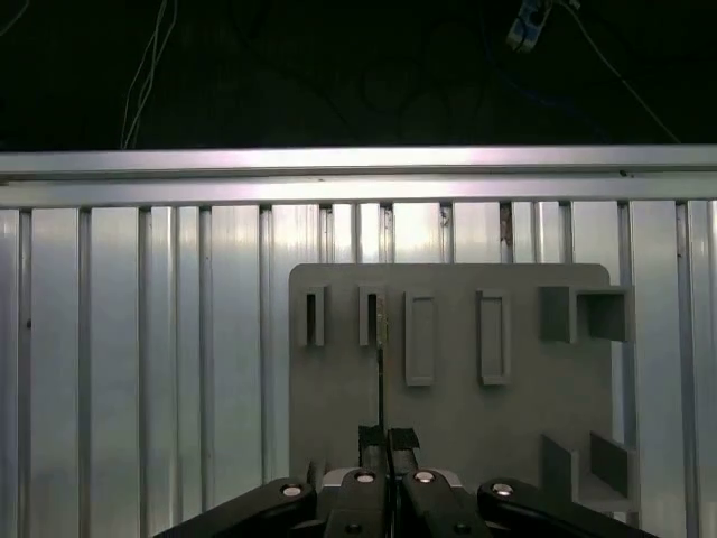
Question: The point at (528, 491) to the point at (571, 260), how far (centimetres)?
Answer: 22.0

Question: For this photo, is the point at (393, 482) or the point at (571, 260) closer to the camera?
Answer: point at (393, 482)

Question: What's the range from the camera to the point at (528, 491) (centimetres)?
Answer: 10.9

